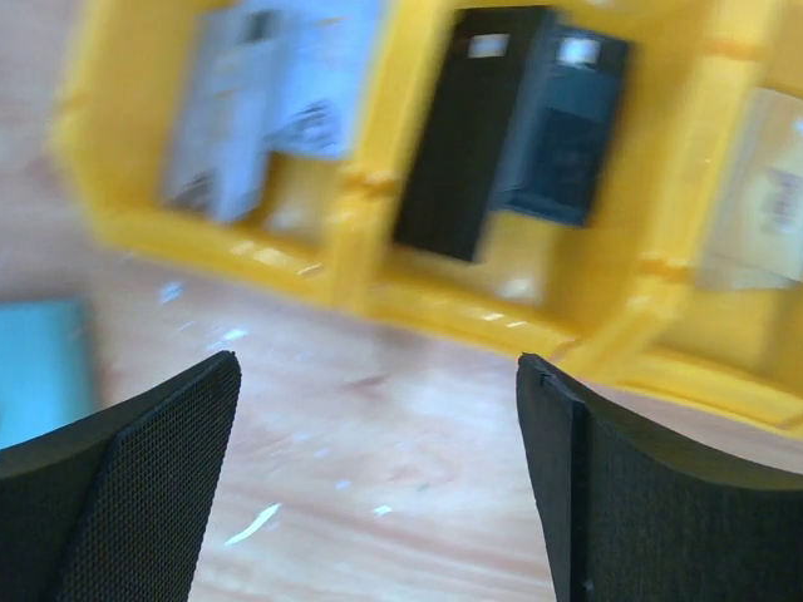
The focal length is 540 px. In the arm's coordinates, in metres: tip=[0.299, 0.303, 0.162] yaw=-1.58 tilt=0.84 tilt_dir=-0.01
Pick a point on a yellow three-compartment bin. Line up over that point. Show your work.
Yellow three-compartment bin: pixel (793, 360)
Where the gripper would land: (390, 326)
Error right in the image ≈ 0.209 m
Error up in the image ≈ -0.017 m
Image right, in the arm's axes = (cos(yaw), sin(yaw)) = (cos(-1.58), sin(-1.58)) = (-0.009, -1.000)
Image up, in the arm's axes = (-sin(yaw), cos(yaw)) = (1.000, -0.009)
Move = error right · image right + error up · image up = 0.209 · (-0.009, -1.000) + (-0.017) · (1.000, -0.009) = (-0.019, -0.209) m
New position = tip + move = (0.299, 0.303) + (-0.019, -0.209) = (0.280, 0.094) m
Length of the move = √((-0.019)² + (-0.209)²) = 0.210 m
Lined up before moving (within 0.02 m)? 0.210 ≥ 0.02, so no
